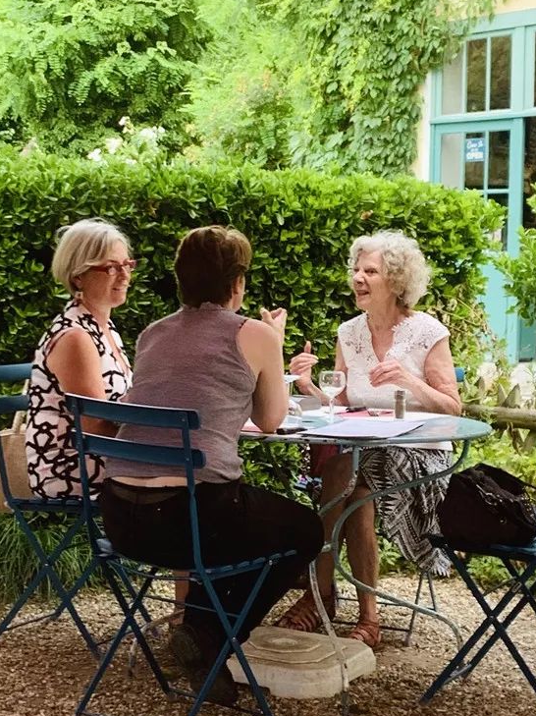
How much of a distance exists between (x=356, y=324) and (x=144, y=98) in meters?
19.1

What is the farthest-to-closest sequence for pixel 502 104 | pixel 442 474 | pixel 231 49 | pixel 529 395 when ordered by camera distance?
pixel 231 49 > pixel 502 104 > pixel 529 395 > pixel 442 474

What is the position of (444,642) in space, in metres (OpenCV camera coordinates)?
(0.65, 1.05, 4.56)

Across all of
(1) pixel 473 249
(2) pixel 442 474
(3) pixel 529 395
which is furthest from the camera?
(3) pixel 529 395

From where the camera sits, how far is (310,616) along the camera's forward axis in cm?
441

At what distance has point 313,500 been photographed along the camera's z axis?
15.5 feet

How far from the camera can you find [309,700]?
3.82 metres

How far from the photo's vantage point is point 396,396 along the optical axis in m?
4.11

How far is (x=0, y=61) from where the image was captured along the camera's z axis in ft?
75.7

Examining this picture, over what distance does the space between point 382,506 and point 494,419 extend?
186cm

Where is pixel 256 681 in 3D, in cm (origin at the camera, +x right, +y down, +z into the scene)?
(-3, 99, 380)

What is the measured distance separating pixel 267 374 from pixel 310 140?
10170 millimetres

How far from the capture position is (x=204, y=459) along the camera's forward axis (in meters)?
3.34

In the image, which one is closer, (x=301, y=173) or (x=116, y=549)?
(x=116, y=549)

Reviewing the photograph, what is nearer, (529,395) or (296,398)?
(296,398)

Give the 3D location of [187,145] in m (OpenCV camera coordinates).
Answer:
(-1.51, -4.01, 23.34)

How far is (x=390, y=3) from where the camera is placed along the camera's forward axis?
12608 millimetres

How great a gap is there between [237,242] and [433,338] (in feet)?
3.96

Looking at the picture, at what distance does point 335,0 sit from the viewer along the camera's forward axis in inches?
512

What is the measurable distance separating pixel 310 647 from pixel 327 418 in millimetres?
749

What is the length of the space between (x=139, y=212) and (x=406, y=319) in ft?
4.35

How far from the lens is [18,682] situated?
403cm

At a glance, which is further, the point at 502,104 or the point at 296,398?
the point at 502,104
